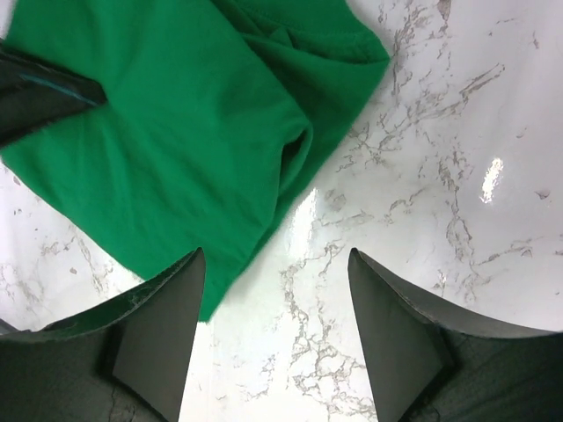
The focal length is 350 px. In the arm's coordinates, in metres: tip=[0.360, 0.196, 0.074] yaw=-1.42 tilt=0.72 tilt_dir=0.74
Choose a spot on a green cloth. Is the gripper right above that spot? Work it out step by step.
Green cloth: at (235, 96)
Going straight down, the gripper lands at: (322, 219)
Error right in the picture ~ -0.036 m
Error up in the picture ~ 0.069 m
Picture right, in the arm's axes = (cos(yaw), sin(yaw)) = (cos(-1.42), sin(-1.42)) = (0.150, -0.989)
Picture up, in the arm's axes = (-sin(yaw), cos(yaw)) = (0.989, 0.150)
Move = error right * picture right + error up * picture up = -0.036 * (0.150, -0.989) + 0.069 * (0.989, 0.150) = (0.063, 0.046) m
Target = tip + move = (0.360, 0.196) + (0.063, 0.046) = (0.423, 0.242) m
Distance to move = sqrt(0.063**2 + 0.046**2) = 0.078 m
Lined up (within 0.02 m)? 0.078 >= 0.02, so no
